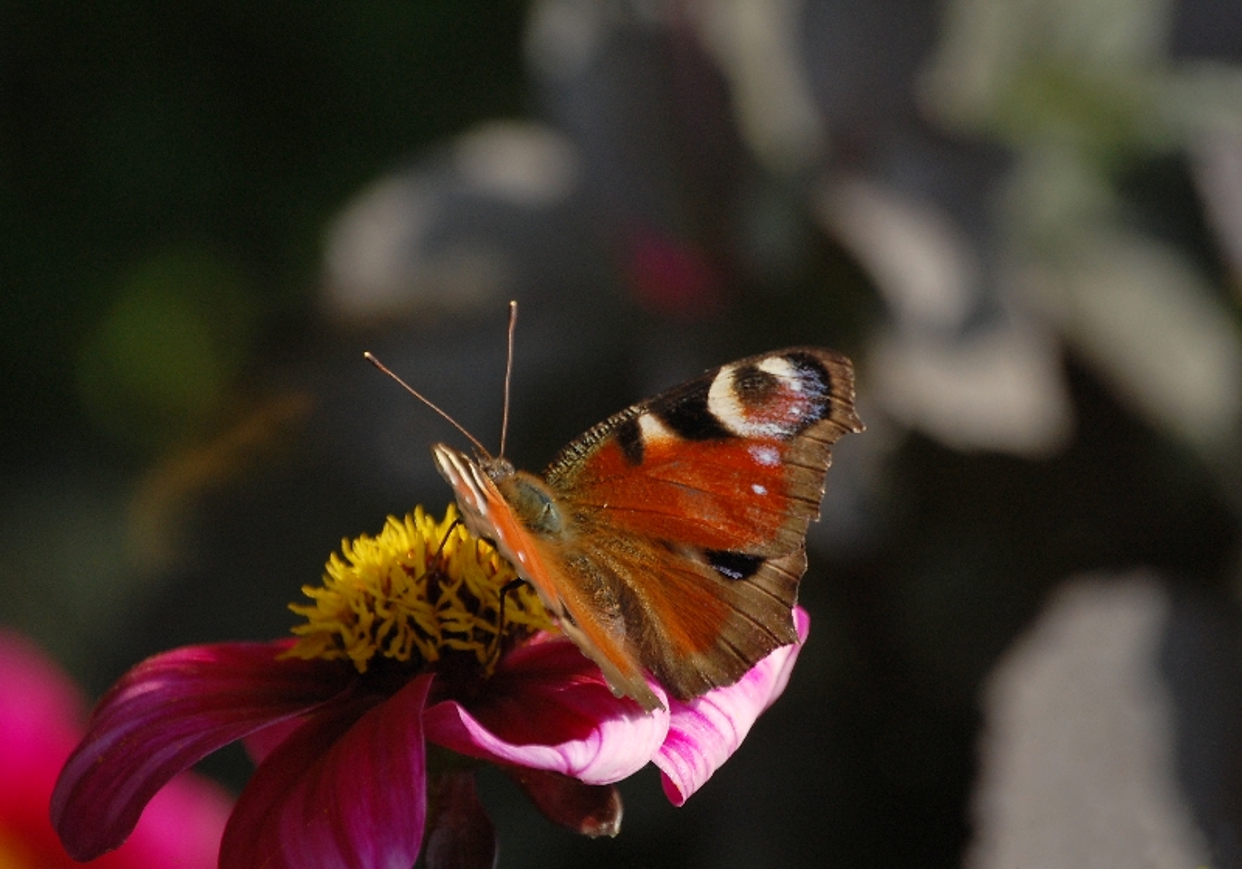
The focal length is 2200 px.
Input: Quick one: depth of the peacock butterfly near x=676, y=520 (meters)?
Output: ~0.189 meters
